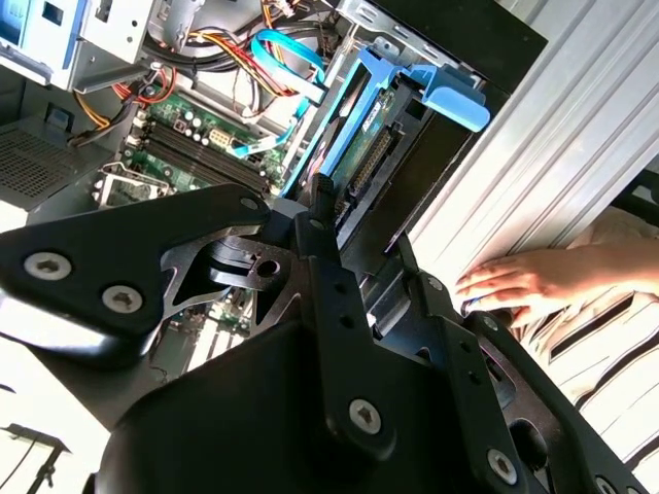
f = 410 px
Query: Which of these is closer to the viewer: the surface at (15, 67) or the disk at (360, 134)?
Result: the disk at (360, 134)
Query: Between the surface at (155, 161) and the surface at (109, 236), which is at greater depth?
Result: the surface at (155, 161)
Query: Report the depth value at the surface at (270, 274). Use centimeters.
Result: roughly 11.7 cm
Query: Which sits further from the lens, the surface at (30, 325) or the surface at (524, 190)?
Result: the surface at (524, 190)
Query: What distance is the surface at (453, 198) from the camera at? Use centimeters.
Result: roughly 47.7 cm
